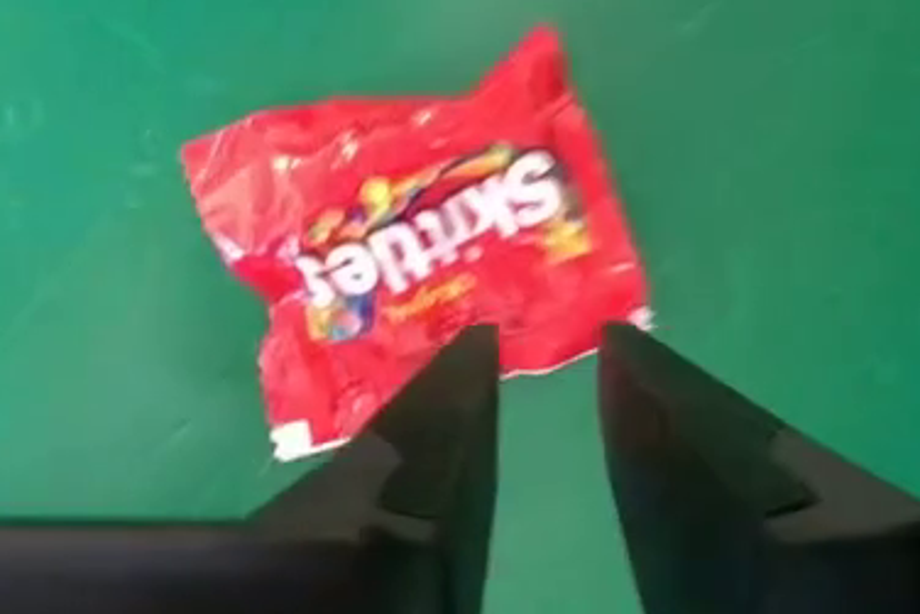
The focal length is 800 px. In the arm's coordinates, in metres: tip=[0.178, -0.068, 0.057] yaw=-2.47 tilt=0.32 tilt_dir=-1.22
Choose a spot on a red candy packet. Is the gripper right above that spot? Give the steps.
Red candy packet: pixel (412, 216)
Spot straight below the gripper: (503, 302)
Error right in the image ≈ -0.019 m
Error up in the image ≈ 0.019 m
Image right, in the arm's axes = (cos(yaw), sin(yaw)) = (cos(-2.47), sin(-2.47)) = (-0.783, -0.622)
Image up, in the arm's axes = (-sin(yaw), cos(yaw)) = (0.622, -0.783)
Move = error right · image right + error up · image up = -0.019 · (-0.783, -0.622) + 0.019 · (0.622, -0.783) = (0.027, -0.003) m
Goal = tip + move = (0.178, -0.068) + (0.027, -0.003) = (0.205, -0.071) m
Length of the move = √(0.027² + (-0.003)²) = 0.027 m
Lined up (within 0.02 m)? 0.027 ≥ 0.02, so no
